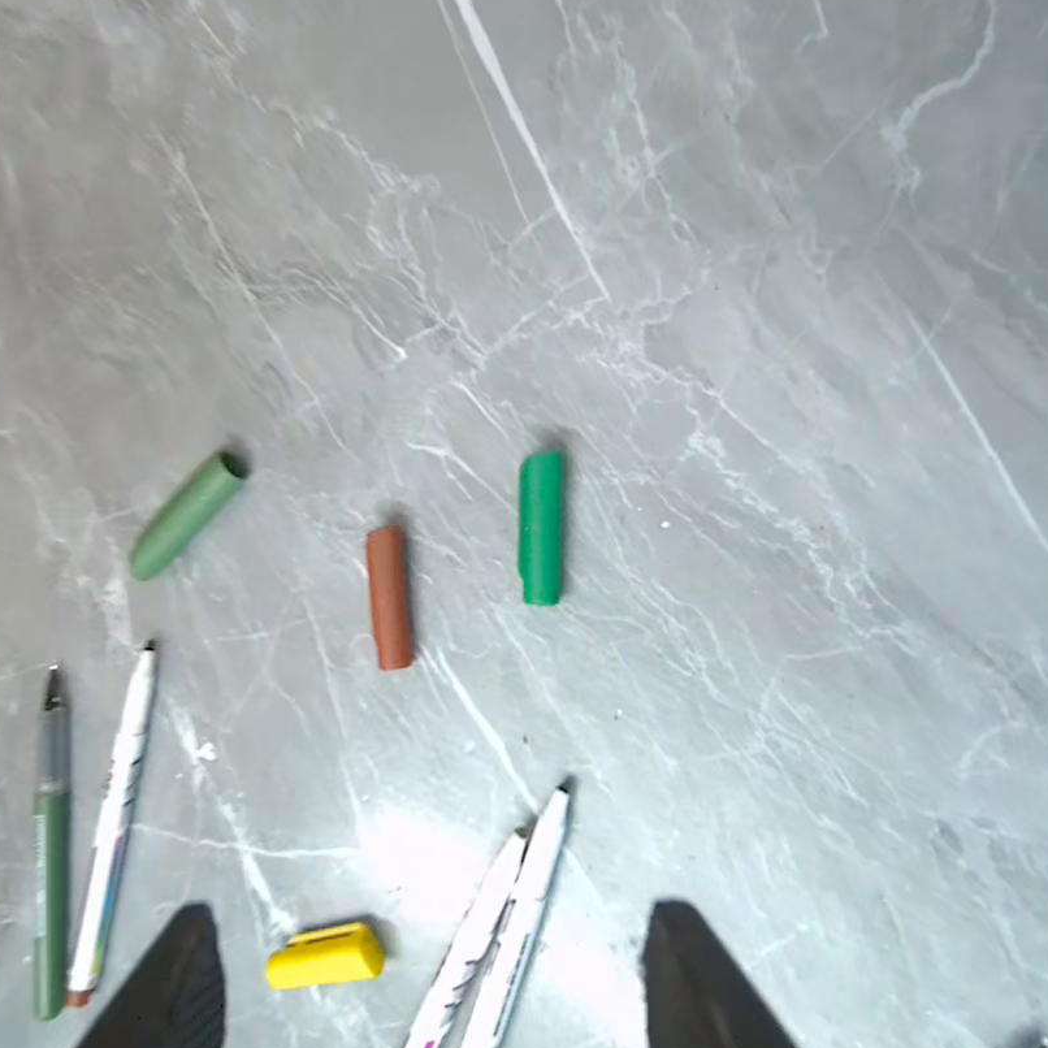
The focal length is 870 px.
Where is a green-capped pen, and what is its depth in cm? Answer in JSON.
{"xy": [50, 707], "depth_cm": 34.6}
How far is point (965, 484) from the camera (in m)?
0.215
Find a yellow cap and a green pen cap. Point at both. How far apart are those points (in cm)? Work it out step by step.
Yellow cap: pixel (327, 956), depth ≈ 27.7 cm
Green pen cap: pixel (196, 501), depth ≈ 31.1 cm
Offset across the image ≈ 14.3 cm
Depth offset = 31.1 - 27.7 = 3.4 cm
Distance = sqrt(offset across the image^2 + depth offset^2) = sqrt(14.3^2 + 3.4^2) = 14.7 cm
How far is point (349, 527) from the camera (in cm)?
29.5
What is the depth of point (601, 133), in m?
0.263
